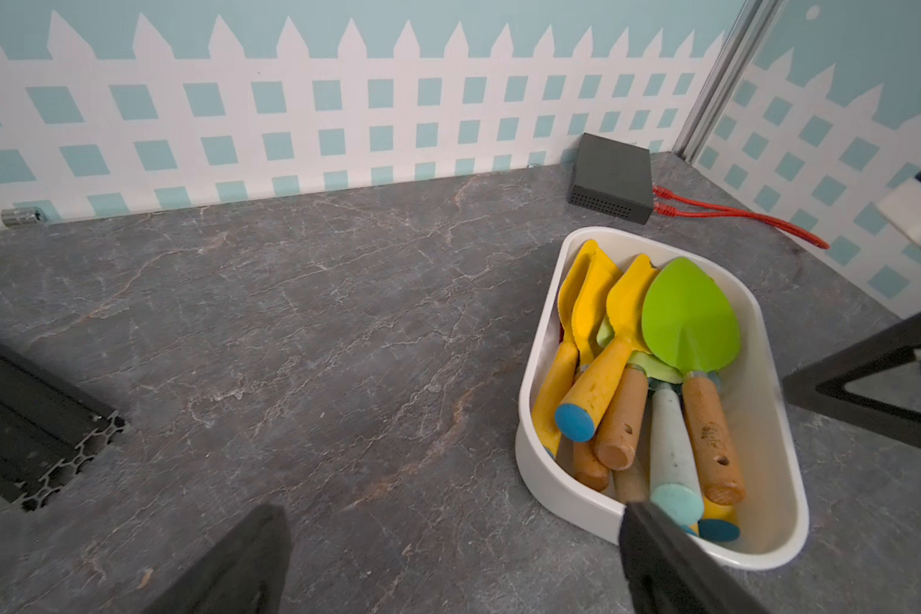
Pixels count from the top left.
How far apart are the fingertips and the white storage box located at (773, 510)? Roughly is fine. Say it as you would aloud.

Twenty-four centimetres

